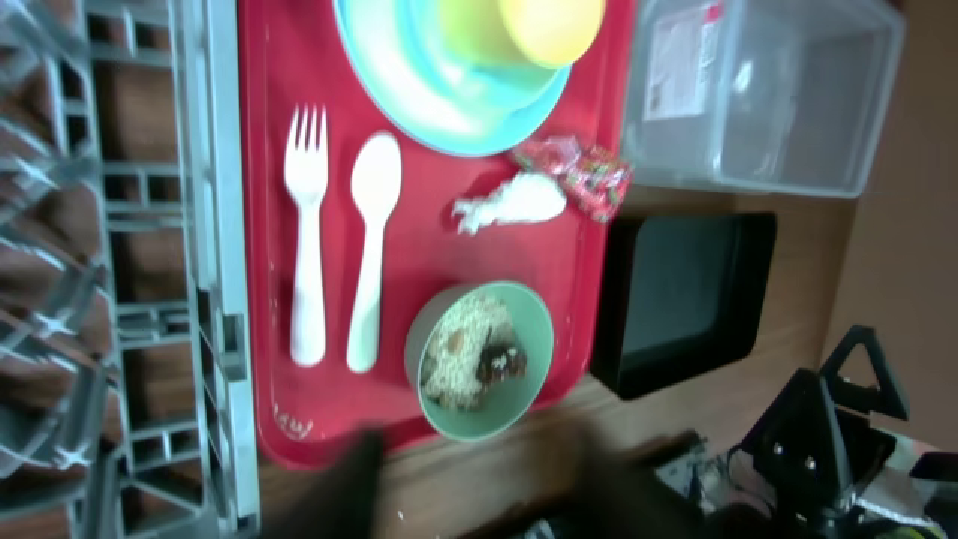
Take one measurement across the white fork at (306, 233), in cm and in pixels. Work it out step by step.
Physical size ≈ 16.0 cm
Opposite edges: (306, 107), (306, 366)
Apparent size = 366 − 107 = 259 px
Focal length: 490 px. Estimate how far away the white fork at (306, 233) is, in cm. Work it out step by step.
Depth = focal length × physical size ÷ apparent size = 490 × 16.0 ÷ 259 = 30.3 cm
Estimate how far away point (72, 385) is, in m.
0.244
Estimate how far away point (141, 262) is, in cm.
25.0
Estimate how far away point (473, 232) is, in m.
0.371
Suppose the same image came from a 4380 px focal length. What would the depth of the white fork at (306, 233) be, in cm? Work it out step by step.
Depth = focal length × physical size ÷ apparent size = 4380 × 16.0 ÷ 259 = 270.6 cm
